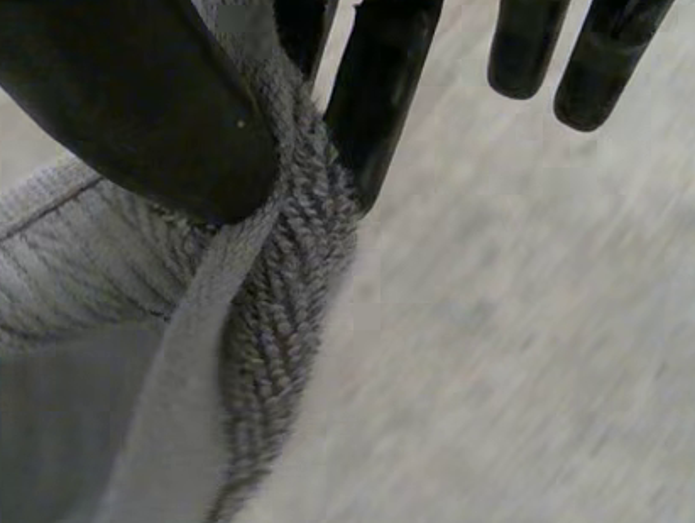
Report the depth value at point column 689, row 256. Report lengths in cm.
54.3 cm
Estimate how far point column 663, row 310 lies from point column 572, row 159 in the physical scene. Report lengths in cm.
15.1 cm
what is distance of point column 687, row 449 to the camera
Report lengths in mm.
497 mm
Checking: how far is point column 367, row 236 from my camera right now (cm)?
62.3 cm
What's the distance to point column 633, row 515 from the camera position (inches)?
19.4 in
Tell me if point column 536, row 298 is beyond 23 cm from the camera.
yes
